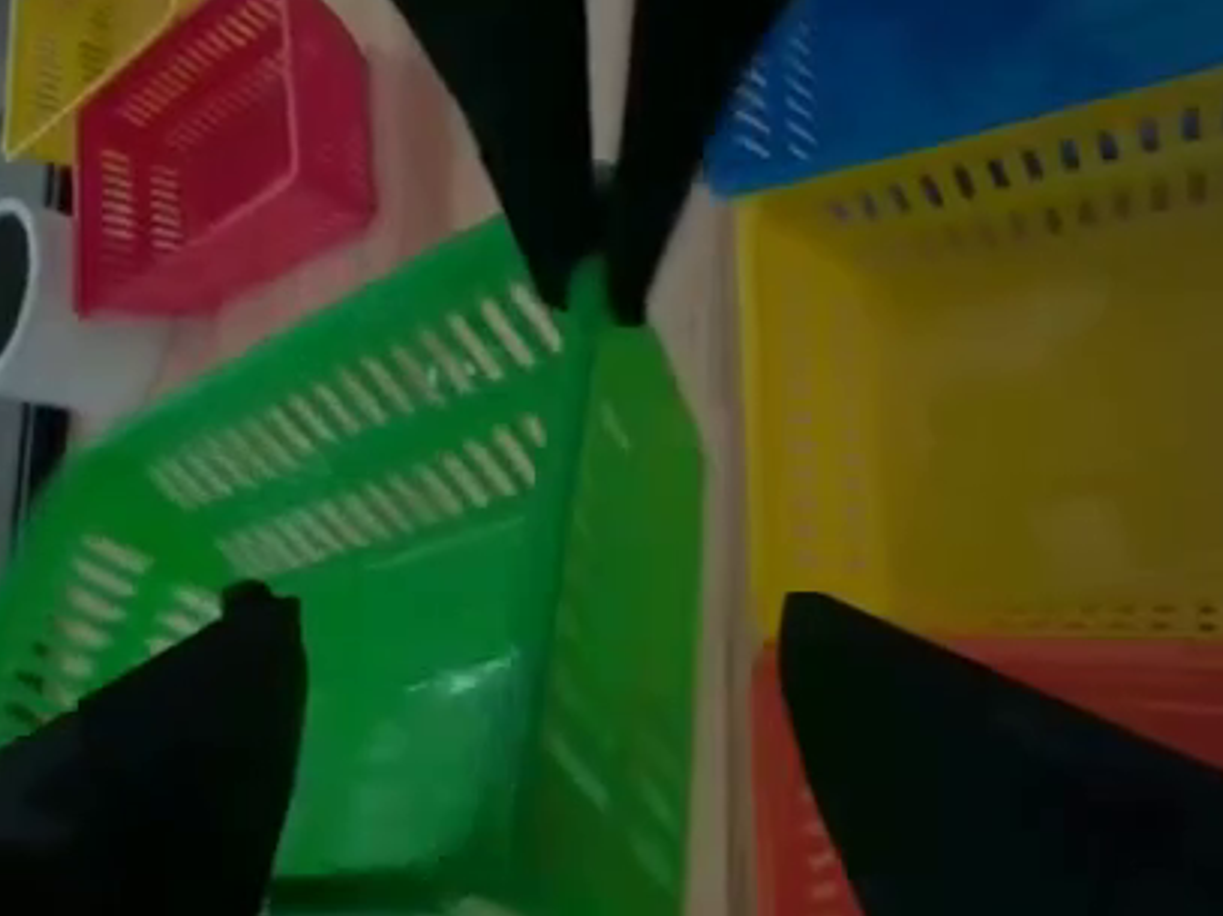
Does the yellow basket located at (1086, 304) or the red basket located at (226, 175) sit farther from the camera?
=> the red basket
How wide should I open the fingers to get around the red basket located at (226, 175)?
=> 17.2 cm
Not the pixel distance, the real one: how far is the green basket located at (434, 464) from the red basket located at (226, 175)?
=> 32.9 cm
